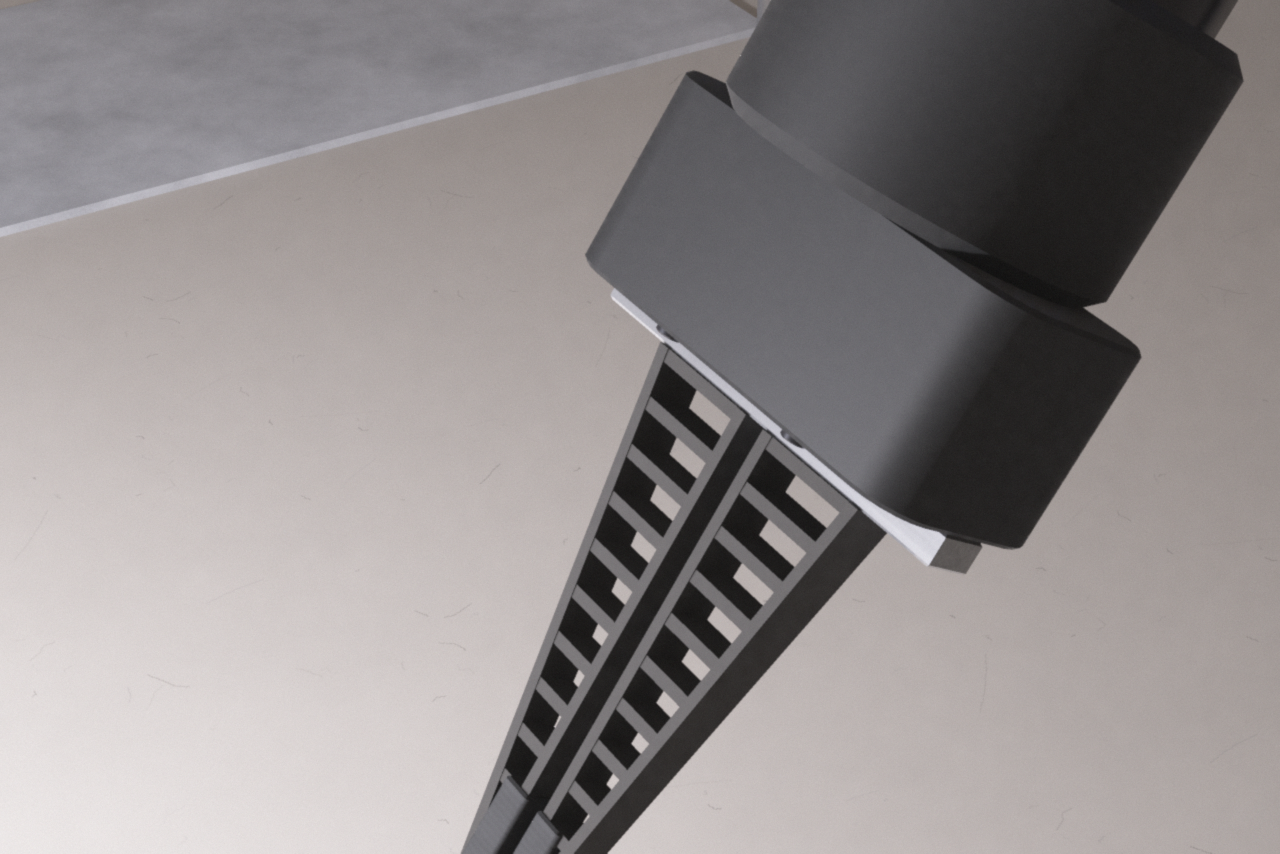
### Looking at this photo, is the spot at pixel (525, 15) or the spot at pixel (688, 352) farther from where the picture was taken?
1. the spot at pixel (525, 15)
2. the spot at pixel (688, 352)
1. the spot at pixel (525, 15)

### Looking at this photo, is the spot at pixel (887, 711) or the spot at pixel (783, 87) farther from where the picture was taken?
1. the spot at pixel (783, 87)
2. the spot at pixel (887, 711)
2. the spot at pixel (887, 711)

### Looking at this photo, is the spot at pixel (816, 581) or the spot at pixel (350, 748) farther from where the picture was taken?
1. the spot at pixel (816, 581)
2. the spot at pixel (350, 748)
2. the spot at pixel (350, 748)

